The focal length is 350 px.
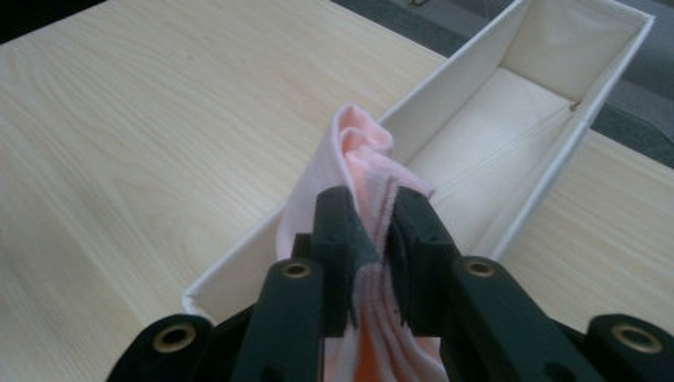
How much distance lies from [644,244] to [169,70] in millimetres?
486

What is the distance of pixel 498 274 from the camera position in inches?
2.64

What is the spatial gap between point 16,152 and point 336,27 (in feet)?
1.205

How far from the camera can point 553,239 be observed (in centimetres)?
27.1

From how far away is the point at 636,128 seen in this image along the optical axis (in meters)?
1.209

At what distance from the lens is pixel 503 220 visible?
26.3cm

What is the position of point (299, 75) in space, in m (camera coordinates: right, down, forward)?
(-0.042, -0.130, 0.391)

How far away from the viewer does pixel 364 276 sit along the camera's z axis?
88mm

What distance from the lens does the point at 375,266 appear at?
0.089m

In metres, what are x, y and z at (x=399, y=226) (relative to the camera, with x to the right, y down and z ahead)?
(0.016, 0.009, 0.087)

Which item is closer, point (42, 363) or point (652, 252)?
point (42, 363)

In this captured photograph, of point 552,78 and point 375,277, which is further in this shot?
point 552,78

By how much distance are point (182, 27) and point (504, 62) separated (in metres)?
0.391

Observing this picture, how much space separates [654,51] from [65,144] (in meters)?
1.788

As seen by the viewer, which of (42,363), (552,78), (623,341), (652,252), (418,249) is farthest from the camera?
(552,78)

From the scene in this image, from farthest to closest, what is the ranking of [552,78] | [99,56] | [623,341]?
[99,56] → [552,78] → [623,341]

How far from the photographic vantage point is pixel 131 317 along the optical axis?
0.248m

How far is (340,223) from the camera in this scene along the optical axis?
0.082 meters

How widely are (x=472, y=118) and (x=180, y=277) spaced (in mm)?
294

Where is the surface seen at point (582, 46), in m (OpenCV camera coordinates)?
(0.227, -0.133, 0.316)

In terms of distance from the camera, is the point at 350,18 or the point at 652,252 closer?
the point at 652,252

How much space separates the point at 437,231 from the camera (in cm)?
8.0
